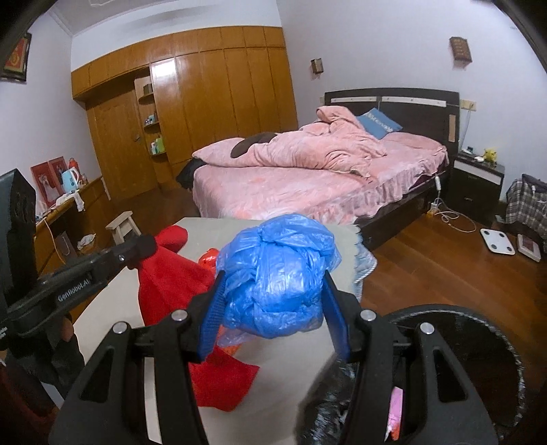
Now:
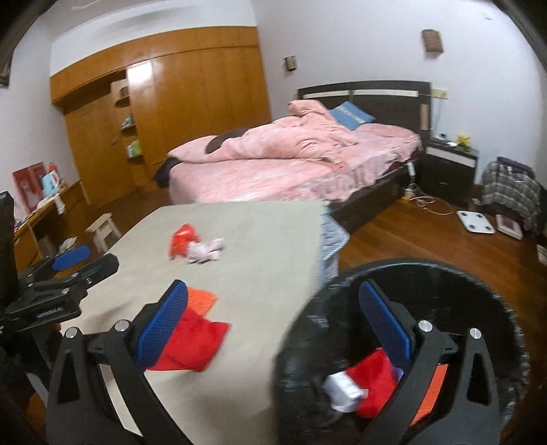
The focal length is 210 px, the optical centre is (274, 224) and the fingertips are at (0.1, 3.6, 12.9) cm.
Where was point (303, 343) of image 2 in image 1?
[332, 396]
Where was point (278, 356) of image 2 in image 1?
[307, 407]
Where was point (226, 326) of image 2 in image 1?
[256, 369]
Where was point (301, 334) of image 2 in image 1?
[331, 388]
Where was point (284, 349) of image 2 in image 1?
[313, 400]
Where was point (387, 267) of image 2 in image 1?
[417, 315]
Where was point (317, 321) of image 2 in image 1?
[348, 373]
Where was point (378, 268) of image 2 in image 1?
[409, 315]
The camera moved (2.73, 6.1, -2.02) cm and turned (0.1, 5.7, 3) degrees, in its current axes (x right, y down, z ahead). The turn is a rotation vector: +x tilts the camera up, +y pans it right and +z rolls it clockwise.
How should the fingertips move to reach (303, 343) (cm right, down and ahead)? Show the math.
In image 1: (332, 396)
Lens distortion: too large to triangulate
Depth: about 19.1 cm
Right of the camera: about 3.0 cm
Down from the camera: about 12.3 cm
Offset = (right, down, depth) - fingertips = (3.0, 12.3, 19.1) - (0.1, 3.6, 12.9) = (2.9, 8.7, 6.2) cm
Between the fingers? no
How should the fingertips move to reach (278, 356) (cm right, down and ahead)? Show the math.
In image 1: (307, 407)
Lens distortion: too large to triangulate
Depth: about 18.7 cm
Right of the camera: about 0.5 cm
Down from the camera: about 13.7 cm
Offset = (right, down, depth) - fingertips = (0.5, 13.7, 18.7) - (0.1, 3.6, 12.9) = (0.4, 10.1, 5.8) cm
Between the fingers? no
